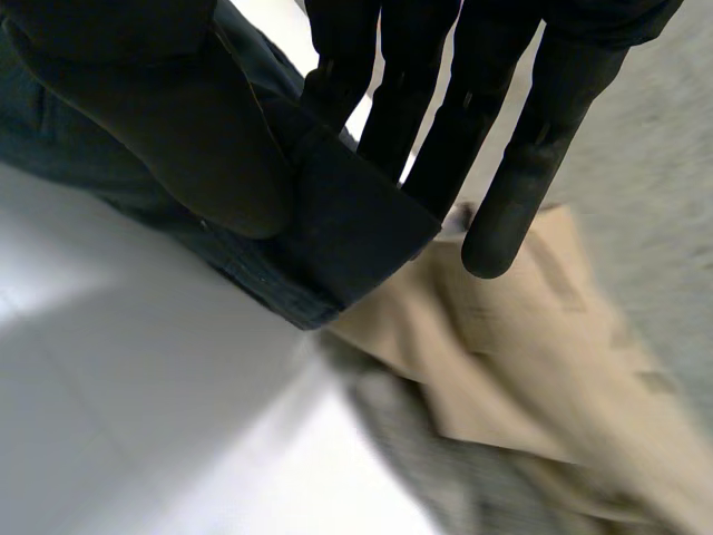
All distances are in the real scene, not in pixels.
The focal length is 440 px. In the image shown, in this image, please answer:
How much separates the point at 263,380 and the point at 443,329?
3.64 inches

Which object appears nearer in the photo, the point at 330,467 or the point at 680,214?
the point at 330,467

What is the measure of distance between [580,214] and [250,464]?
53.2 centimetres

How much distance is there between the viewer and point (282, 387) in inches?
8.53

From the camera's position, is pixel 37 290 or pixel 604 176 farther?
pixel 604 176

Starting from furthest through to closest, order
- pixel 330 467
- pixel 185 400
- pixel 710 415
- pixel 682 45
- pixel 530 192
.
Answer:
1. pixel 710 415
2. pixel 682 45
3. pixel 330 467
4. pixel 185 400
5. pixel 530 192

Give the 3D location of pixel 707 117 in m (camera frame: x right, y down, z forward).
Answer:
(0.396, -0.163, 0.484)

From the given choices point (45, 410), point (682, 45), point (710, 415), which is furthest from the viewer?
point (710, 415)

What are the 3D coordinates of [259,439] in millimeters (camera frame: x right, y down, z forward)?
(-41, 77, 192)

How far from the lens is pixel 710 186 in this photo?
1.647 feet

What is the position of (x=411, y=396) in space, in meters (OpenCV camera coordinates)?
(0.031, 0.068, 0.227)

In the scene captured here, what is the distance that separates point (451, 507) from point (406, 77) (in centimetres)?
21.1

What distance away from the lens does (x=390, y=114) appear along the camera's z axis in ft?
0.44

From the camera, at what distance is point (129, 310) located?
0.18 meters

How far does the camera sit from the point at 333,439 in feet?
0.73

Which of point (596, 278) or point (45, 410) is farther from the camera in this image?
point (596, 278)

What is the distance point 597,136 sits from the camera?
1.744 feet

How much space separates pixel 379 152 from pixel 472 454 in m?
0.17

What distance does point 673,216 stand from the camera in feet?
1.72

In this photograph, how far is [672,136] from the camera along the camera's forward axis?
50.2 centimetres

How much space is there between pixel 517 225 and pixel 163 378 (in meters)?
0.14

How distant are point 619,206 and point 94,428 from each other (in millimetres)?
593

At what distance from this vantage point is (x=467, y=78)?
12.4cm
